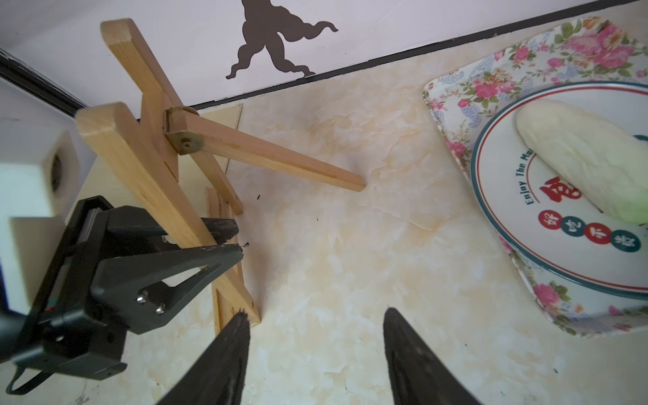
Next: the surface at 484,169 or the surface at 542,21, which is closer to the camera? the surface at 484,169
Please tell me whether the surface at 362,190 or the surface at 78,217 is farther from the camera. the surface at 362,190
Give the 3D distance separating the surface at 78,217 and the surface at 484,169. 37.0 centimetres
Distance of the surface at 582,327 from the lens? 19.2 centimetres
Is the surface at 401,263 less than 66 centimetres away from where the picture was taken? yes
